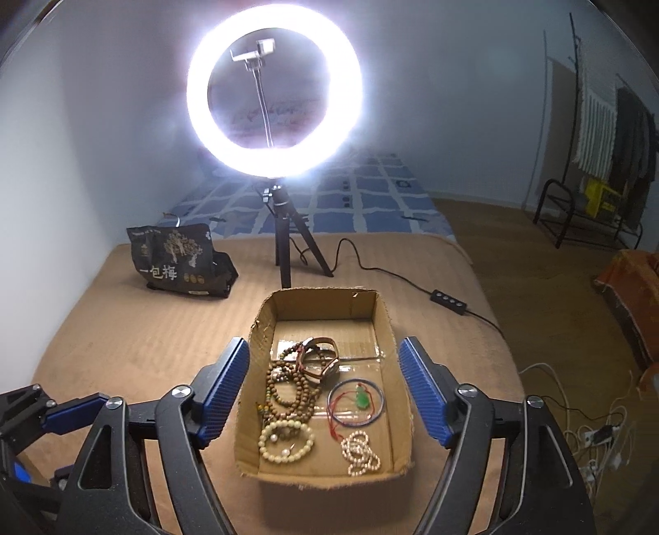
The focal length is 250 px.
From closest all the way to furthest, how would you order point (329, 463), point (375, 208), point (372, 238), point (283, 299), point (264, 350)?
point (329, 463)
point (264, 350)
point (283, 299)
point (372, 238)
point (375, 208)

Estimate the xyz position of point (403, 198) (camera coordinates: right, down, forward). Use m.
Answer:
(0.272, -0.263, 0.825)

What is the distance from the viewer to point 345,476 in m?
0.21

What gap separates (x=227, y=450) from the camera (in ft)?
0.79

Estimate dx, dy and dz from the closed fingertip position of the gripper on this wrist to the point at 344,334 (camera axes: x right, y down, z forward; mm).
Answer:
(28, 56, 246)

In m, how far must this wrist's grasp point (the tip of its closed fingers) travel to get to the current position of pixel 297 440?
0.20

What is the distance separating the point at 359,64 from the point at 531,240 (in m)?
1.58

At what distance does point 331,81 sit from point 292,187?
716 mm

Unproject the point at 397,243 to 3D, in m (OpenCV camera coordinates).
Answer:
(0.171, -0.072, 0.576)

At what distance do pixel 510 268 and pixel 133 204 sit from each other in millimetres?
1620

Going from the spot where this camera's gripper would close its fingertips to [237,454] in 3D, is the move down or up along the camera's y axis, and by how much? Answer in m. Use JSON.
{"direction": "down", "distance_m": 0.139}

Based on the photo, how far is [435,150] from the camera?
1.40 m

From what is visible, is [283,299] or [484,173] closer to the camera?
[283,299]

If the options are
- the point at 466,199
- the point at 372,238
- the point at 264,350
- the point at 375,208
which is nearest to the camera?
the point at 264,350

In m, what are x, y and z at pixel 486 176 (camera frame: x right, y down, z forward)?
(1.156, -0.692, 1.443)

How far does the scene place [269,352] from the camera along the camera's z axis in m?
0.35

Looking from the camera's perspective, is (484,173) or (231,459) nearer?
(231,459)

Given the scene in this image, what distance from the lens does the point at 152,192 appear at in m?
0.76

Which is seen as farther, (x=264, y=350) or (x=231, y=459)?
(x=264, y=350)

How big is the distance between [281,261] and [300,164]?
16.4 centimetres

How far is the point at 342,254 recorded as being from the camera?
1.808 feet

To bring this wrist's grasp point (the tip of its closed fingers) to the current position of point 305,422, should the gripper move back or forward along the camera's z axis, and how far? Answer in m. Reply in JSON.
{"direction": "forward", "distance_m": 0.138}

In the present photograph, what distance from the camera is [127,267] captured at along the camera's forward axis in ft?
1.78

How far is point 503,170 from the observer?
1.38 m

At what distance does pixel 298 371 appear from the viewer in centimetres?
31.5

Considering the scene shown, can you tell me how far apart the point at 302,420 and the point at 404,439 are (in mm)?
120

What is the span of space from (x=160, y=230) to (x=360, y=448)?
474mm
